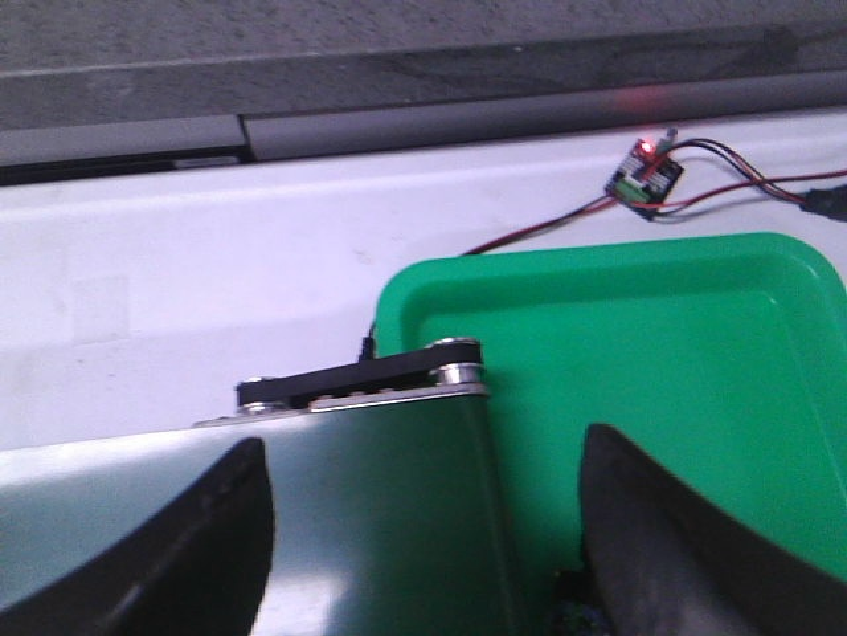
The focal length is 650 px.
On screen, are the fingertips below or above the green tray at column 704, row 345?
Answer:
The fingertips appear below the green tray at column 704, row 345 in the image.
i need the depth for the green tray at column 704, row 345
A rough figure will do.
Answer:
The depth is 37cm.
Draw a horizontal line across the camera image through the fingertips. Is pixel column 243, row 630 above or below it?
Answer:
Pixel column 243, row 630 appears below the fingertips in the camera image.
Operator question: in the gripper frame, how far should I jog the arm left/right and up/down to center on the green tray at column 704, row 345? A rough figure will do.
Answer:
The sideways and vertical offset from the gripper's axis to the green tray at column 704, row 345 is 16cm to the right and 8cm down.
